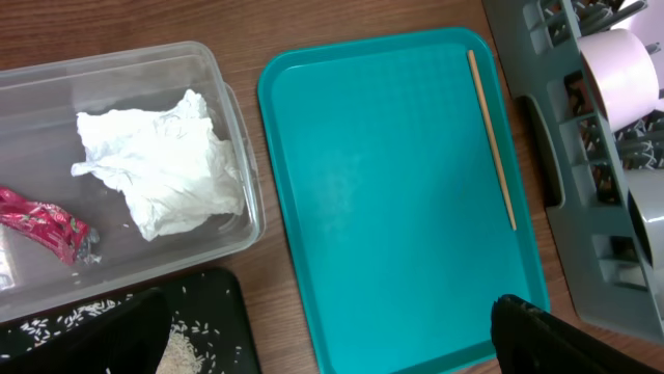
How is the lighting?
Bright enough to see clearly

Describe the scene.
Several containers sit on a brown wood-grain surface, seen from above. A teal tray holds a thin brown stick, and a clear bin holds a crumpled white tissue and a red wrapper. A black tray with white grain-like bits is at the lower left, and a grey rack holding cups or bowls is on the right.

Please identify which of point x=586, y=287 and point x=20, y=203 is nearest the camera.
point x=20, y=203

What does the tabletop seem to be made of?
Brown wood or wood-look material

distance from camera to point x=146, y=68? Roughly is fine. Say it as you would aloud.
twenty-nine centimetres

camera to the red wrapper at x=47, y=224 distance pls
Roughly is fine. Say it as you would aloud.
thirty-two centimetres

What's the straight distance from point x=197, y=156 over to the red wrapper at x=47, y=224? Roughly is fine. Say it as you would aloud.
fifteen centimetres

